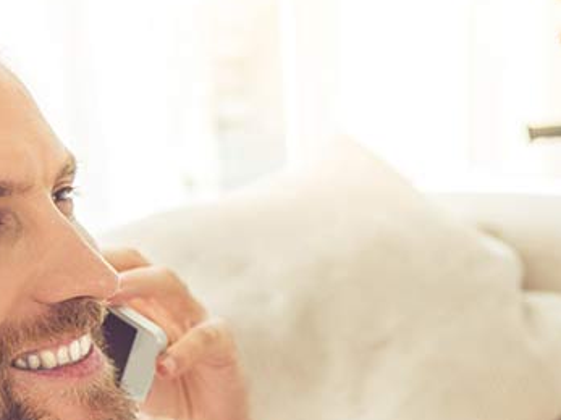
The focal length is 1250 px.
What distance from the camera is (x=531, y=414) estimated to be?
5.01ft

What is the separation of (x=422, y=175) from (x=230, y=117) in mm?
643

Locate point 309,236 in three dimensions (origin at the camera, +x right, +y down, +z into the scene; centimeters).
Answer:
(4, 3, 155)

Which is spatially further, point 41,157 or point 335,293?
point 335,293

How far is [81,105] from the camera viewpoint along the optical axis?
2089mm

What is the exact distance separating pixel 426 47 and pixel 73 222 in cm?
228

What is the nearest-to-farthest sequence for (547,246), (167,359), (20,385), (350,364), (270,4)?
(20,385) < (167,359) < (350,364) < (547,246) < (270,4)

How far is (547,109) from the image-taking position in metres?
3.66

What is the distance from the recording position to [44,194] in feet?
2.88

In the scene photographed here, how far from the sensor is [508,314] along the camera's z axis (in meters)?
1.63

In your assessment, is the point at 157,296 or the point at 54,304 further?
the point at 157,296

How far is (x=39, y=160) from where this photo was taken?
2.88 ft

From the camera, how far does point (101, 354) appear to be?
36.3 inches

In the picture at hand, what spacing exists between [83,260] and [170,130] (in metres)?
1.40

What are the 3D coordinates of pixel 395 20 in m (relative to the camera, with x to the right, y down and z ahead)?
(0.28, -0.45, 3.00)

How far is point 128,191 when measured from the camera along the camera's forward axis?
7.21 ft

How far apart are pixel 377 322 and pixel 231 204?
0.23m

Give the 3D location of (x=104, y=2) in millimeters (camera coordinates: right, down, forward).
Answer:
(-293, -346, 2113)

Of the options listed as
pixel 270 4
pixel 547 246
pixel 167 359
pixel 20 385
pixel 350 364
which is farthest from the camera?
pixel 270 4

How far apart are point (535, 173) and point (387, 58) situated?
2.74ft

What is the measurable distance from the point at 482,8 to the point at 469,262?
5.97 feet

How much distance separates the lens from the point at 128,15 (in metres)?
2.15
